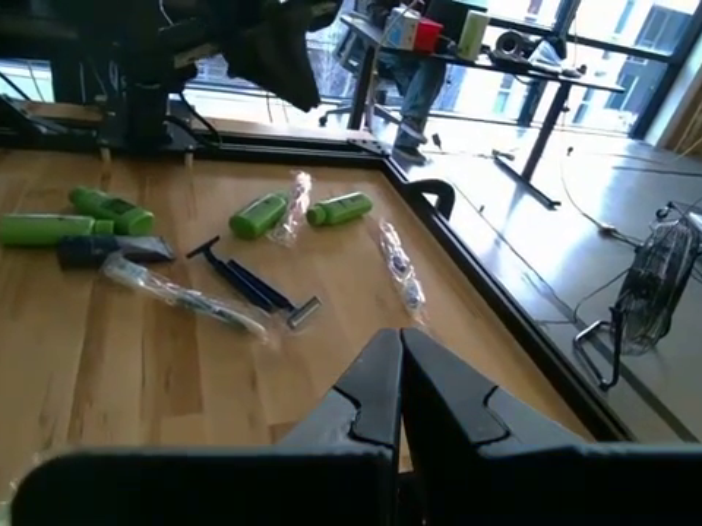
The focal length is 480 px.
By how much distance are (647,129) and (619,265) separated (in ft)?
10.028

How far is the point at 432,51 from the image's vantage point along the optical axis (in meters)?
2.319

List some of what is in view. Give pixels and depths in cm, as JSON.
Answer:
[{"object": "floor fan", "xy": [657, 285], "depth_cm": 169.8}]

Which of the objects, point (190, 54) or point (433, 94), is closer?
point (190, 54)

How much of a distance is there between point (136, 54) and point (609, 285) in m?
2.469

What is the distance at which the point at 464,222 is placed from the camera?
8.916 ft

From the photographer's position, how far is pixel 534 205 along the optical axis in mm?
3133

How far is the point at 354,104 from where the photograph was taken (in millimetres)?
2733

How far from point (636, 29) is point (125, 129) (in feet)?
16.581

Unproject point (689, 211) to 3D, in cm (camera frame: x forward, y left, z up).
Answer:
(332.1, -243.8, 37.4)

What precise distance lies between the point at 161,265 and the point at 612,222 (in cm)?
326.0

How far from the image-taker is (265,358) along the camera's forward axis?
407 mm

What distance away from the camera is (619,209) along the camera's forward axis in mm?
3324

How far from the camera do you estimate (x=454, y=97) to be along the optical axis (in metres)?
4.014

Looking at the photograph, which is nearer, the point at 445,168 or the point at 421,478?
the point at 421,478

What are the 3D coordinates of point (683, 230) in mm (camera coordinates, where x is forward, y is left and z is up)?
(1703, -1228, 121)

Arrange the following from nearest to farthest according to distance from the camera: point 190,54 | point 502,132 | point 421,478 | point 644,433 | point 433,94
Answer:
1. point 421,478
2. point 190,54
3. point 644,433
4. point 433,94
5. point 502,132

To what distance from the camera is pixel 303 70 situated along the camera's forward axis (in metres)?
0.405
